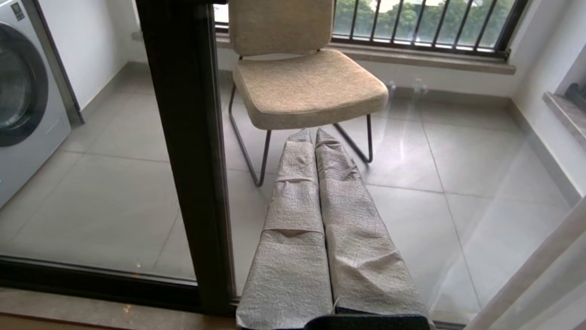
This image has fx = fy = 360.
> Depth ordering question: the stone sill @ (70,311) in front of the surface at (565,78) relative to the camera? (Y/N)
Y
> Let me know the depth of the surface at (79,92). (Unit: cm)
177.1 cm
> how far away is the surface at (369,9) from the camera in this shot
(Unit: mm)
2071 mm
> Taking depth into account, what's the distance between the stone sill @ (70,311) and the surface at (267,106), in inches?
37.7 in
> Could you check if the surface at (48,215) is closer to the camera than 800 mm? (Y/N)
N
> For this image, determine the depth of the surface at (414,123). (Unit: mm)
1985 mm
